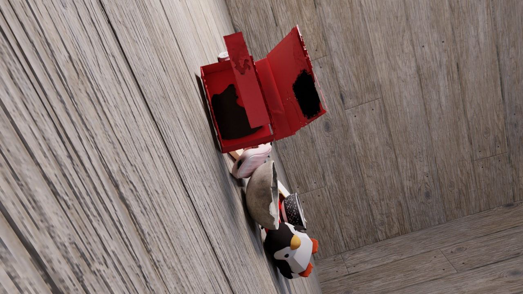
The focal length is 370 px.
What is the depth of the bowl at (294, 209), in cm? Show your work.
Edge pixels: (295, 192), (305, 229)
Actual span ≈ 12.4 cm
Span in pixels = √((305 − 295)² + (229 − 192)²) = 38 px
Distance from the camera = focal length × actual span / span in pixels = 370 × 12.4 / 38 = 120.7 cm
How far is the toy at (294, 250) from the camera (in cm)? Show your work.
Edge pixels: (288, 223), (289, 279)
Actual span ≈ 16.3 cm
Span in pixels = √((289 − 288)² + (279 − 223)²) = 56 px
Distance from the camera = focal length × actual span / span in pixels = 370 × 16.3 / 56 = 107.7 cm
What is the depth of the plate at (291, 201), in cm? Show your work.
Edge pixels: (278, 180), (305, 227)
Actual span ≈ 20.4 cm
Span in pixels = √((305 − 278)² + (227 − 180)²) = 54 px
Distance from the camera = focal length × actual span / span in pixels = 370 × 20.4 / 54 = 139.8 cm
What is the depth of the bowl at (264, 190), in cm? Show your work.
Edge pixels: (269, 160), (270, 229)
Actual span ≈ 17.9 cm
Span in pixels = √((270 − 269)² + (229 − 160)²) = 69 px
Distance from the camera = focal length × actual span / span in pixels = 370 × 17.9 / 69 = 96.0 cm
